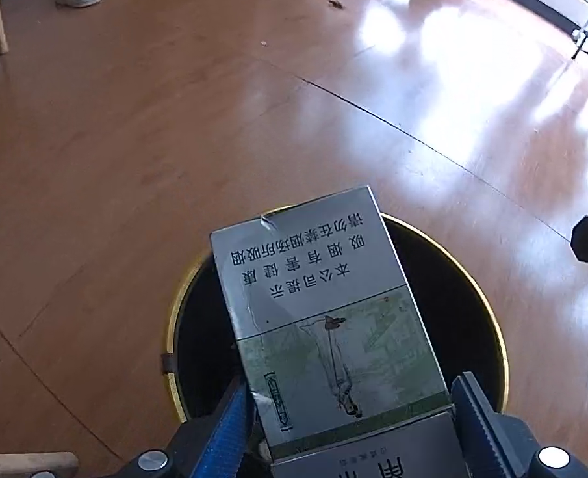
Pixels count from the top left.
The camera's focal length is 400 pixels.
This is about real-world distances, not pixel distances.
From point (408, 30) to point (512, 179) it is 29.0in.
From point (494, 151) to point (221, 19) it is 33.3in.
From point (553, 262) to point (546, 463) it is 31.2in.
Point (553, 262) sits 27.1in from the camera.
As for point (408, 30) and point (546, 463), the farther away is point (408, 30).
